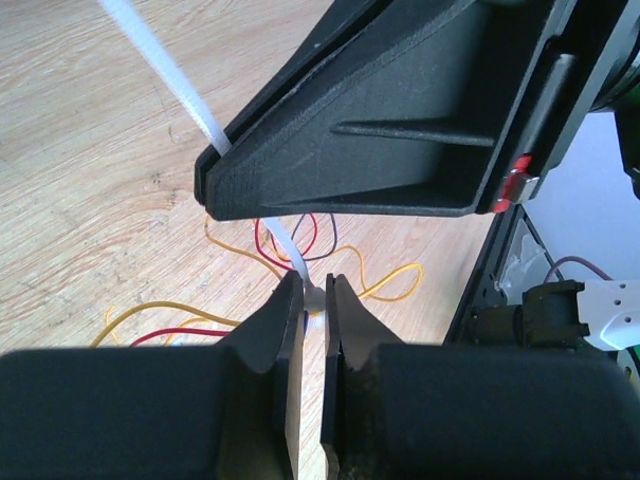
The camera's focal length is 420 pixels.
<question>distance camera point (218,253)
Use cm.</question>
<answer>34.3 cm</answer>
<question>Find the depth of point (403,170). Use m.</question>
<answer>0.123 m</answer>
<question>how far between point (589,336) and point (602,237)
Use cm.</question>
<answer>40.6 cm</answer>
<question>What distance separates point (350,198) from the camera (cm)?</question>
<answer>11.7 cm</answer>
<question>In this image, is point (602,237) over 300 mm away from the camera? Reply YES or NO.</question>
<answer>YES</answer>
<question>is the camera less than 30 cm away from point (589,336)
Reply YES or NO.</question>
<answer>NO</answer>
